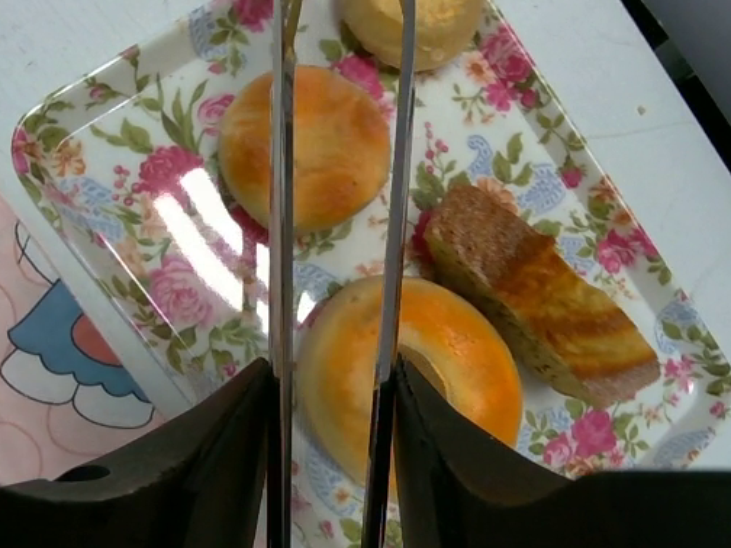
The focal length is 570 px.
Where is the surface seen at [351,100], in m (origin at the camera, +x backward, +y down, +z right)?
(-0.223, -0.067, -0.005)

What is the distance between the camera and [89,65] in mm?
233

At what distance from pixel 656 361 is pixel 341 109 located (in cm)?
14.7

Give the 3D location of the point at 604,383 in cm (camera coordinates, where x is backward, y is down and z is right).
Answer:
(-20.4, 4.0, 8.6)

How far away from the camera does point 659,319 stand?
290 millimetres

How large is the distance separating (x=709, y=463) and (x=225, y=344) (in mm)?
258

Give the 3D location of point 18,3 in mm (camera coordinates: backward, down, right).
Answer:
(-229, -108, -139)

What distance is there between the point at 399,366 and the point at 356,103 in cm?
12.4

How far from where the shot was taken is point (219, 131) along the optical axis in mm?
219

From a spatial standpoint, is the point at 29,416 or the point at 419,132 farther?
the point at 419,132

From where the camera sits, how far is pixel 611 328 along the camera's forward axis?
7.58 inches

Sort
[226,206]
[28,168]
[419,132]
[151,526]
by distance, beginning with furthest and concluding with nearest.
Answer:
[419,132], [226,206], [28,168], [151,526]

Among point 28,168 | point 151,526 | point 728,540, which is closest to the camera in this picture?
point 728,540

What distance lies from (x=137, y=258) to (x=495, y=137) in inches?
6.78

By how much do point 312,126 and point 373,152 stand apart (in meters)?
0.026

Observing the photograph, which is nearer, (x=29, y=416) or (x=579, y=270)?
(x=29, y=416)

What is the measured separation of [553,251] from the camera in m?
0.194

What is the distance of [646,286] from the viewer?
286mm

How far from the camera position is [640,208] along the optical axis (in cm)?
29.8

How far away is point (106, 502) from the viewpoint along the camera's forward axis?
5.0cm

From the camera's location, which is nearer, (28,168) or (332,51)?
(28,168)

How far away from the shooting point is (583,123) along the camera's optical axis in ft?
0.964
